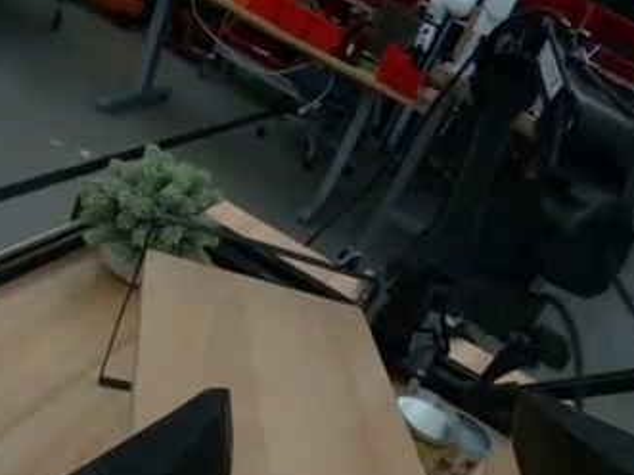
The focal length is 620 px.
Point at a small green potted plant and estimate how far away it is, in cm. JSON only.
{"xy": [148, 186], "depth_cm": 64.1}
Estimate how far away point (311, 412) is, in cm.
42.1
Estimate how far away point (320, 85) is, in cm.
401.2
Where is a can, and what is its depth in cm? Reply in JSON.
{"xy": [472, 439], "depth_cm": 65.1}
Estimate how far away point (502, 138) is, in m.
0.703
